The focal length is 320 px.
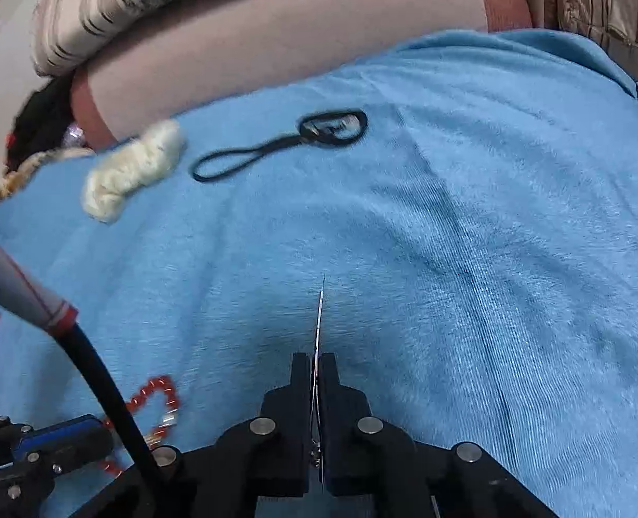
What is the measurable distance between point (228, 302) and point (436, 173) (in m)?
0.148

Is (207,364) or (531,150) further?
(531,150)

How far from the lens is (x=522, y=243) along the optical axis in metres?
0.141

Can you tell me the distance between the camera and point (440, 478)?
60 millimetres

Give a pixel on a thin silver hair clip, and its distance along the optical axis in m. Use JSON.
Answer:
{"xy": [320, 315], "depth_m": 0.158}

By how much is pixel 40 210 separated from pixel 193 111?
0.310 meters

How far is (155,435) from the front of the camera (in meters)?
0.139

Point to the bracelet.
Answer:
(155,388)

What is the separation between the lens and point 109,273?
0.224m

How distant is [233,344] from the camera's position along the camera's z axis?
0.162 m

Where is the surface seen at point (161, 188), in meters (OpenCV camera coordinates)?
(-0.149, -0.070, 0.275)

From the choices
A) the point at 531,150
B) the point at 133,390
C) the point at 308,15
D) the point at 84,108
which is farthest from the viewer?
the point at 84,108

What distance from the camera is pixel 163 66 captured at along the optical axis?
0.372m

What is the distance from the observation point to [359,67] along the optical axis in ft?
1.118

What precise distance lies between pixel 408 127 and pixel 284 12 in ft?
0.908

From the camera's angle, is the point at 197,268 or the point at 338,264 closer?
the point at 338,264

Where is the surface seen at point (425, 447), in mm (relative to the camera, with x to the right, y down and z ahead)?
(29, 50, 72)

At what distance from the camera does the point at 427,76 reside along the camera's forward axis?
0.920 ft

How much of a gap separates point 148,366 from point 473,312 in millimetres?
182
